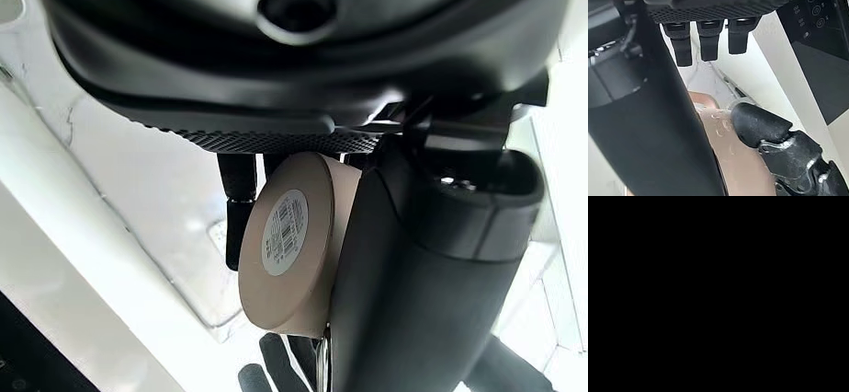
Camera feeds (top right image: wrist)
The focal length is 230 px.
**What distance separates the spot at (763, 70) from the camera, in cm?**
About 39.4 centimeters from the camera.

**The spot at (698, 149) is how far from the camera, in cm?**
I'd estimate 9.1 centimeters.

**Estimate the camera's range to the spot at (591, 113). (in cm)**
It's 6.5 centimeters away.

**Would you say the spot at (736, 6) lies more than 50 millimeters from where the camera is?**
Yes

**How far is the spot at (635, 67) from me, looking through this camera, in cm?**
6.3 centimeters or so.

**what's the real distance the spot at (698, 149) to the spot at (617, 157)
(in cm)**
It's about 3.0 centimeters.

